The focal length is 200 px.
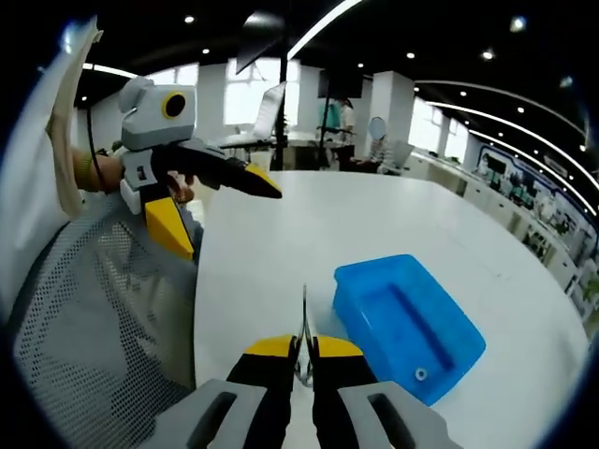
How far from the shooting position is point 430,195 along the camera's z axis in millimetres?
693

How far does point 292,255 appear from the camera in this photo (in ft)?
0.994

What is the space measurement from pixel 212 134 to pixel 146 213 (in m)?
4.281

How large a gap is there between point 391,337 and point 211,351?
0.197 meters

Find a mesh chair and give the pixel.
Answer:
(94, 319)

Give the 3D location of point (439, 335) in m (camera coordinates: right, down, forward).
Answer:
(0.166, 0.116, 0.175)

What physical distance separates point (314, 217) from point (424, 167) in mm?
3039

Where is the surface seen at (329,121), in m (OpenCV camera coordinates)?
(0.270, -1.149, 1.656)

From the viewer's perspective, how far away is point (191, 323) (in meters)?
0.200

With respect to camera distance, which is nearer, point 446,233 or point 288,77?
point 446,233

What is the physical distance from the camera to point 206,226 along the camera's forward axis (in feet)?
1.150

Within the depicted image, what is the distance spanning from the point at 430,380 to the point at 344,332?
120 mm

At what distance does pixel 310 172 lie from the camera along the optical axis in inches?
28.18

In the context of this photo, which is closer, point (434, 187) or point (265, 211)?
point (265, 211)

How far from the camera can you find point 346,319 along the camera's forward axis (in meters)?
0.196

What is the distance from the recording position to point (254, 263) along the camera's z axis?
280mm

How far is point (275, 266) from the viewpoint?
280 millimetres

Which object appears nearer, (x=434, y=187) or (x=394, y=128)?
(x=434, y=187)
